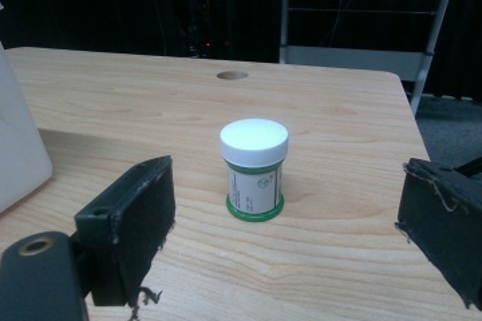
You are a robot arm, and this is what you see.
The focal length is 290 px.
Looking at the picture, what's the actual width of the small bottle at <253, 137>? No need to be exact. 3 cm wide.
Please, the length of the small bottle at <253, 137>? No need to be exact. close to 6 cm
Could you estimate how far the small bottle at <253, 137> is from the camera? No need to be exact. 16 cm, roughly.
